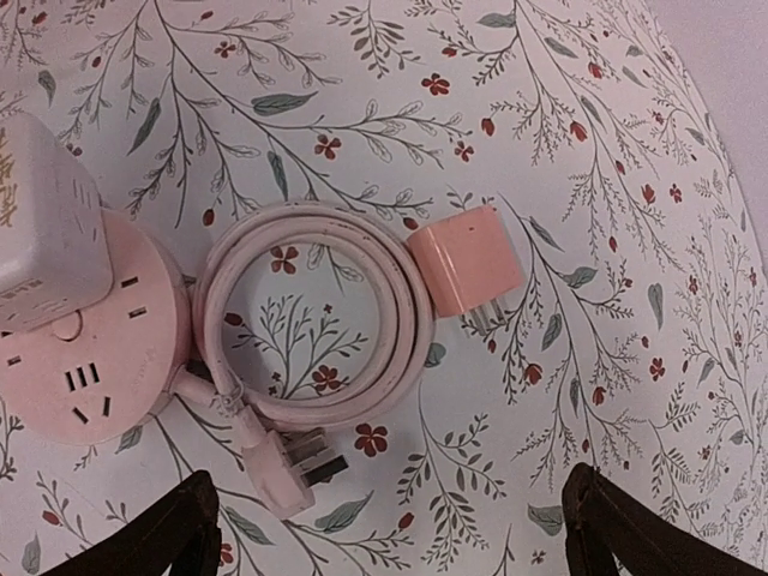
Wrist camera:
Q1. Sideways, where's the white plug at column 54, row 257 compared to the fingertips? Answer in inches.
A1. Left: 3.7 in

Q2. How much approach distance remains between the fingertips and the white plug at column 54, row 257? Answer in inches.
A2. 0.9 in

Q3. Which vertical way does the arm shift, in its camera's picture, to aim straight at the white plug at column 54, row 257?
A3. Up

